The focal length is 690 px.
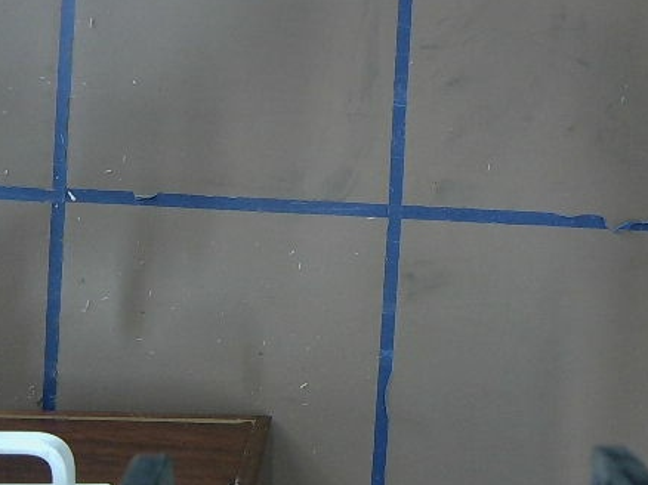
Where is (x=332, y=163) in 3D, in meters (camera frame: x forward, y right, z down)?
(0.498, 0.006, -0.058)

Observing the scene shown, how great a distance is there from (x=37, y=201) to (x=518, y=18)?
1.223 feet

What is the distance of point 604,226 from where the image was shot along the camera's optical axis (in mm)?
502

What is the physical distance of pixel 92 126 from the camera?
0.495 meters

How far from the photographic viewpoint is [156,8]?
1.607 ft

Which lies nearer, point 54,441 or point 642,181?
point 54,441

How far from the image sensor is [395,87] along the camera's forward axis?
0.494m

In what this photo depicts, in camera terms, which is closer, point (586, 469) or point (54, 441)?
point (54, 441)

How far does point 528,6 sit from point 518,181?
4.97 inches

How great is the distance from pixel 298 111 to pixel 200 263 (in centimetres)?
13.2

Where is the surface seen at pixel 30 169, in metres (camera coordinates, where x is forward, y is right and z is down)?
(0.497, -0.213, -0.053)

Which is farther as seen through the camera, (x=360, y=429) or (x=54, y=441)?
(x=360, y=429)

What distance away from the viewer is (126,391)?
1.665ft

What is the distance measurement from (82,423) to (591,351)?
370mm

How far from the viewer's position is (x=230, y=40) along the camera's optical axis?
49.1cm

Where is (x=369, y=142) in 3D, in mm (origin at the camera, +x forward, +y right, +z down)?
(497, 33, -73)

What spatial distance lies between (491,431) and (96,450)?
278mm

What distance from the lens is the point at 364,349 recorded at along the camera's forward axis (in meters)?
0.507

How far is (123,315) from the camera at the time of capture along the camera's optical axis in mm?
504

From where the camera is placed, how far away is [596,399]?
1.673 feet

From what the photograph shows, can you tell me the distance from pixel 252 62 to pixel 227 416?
0.258m
